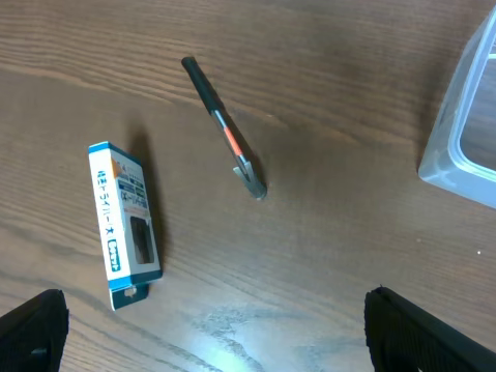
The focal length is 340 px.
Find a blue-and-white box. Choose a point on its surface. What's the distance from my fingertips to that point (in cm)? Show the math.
Where the fingertips would meet: pixel (222, 305), depth ≈ 9.5 cm
Blue-and-white box: pixel (133, 267), depth ≈ 29.2 cm
Ahead = object depth − fingertip depth = 29.2 − 9.5 = 19.7 cm
Right of the fingertips ≈ -8.0 cm
Down from the fingertips ≈ 3.7 cm
Distance = √(ahead² + right² + down²) = √(19.7² + (-8.0)² + 3.7²) = 21.6 cm
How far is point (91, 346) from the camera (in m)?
0.357
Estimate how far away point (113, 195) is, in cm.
30.0
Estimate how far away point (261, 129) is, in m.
0.370
